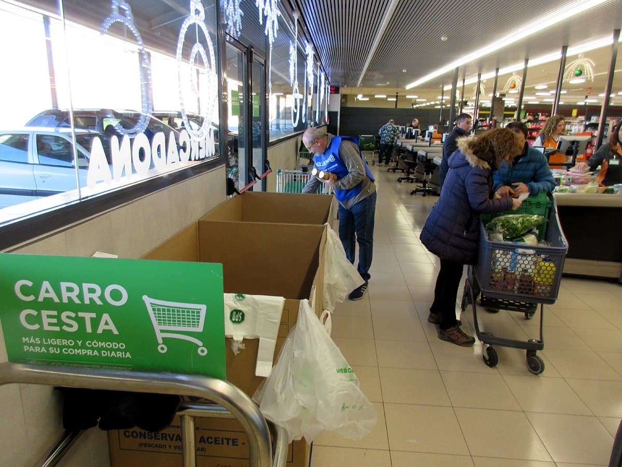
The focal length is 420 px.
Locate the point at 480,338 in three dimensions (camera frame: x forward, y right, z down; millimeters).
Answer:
(2842, 1145, 710)

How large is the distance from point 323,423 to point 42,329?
0.81m

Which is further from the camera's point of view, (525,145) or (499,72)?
(499,72)

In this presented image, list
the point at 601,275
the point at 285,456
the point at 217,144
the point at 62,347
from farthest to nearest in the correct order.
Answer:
the point at 601,275 > the point at 217,144 > the point at 285,456 > the point at 62,347

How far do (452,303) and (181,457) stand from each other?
2.21 m

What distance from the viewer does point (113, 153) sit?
5.32 ft

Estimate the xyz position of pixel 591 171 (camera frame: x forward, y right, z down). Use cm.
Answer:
(571, 382, -84)

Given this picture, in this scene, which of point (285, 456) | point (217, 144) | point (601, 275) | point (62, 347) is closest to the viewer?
point (62, 347)

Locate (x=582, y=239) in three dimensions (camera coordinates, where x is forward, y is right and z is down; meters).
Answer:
(4.38, 2.83, 0.06)

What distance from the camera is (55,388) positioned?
1.31 meters

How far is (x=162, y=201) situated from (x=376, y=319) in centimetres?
210

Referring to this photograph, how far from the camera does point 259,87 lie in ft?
16.3

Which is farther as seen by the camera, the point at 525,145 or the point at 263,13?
the point at 263,13

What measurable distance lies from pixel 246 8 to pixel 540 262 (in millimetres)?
3213

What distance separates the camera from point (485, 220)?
2.98 metres

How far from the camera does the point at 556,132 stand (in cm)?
534

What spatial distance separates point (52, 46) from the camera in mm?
1309

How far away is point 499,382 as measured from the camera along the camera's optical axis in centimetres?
268

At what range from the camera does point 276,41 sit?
232 inches

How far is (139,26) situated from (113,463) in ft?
5.91

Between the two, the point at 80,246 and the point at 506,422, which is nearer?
the point at 80,246

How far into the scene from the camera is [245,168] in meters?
4.58

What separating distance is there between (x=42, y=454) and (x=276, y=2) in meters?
4.90
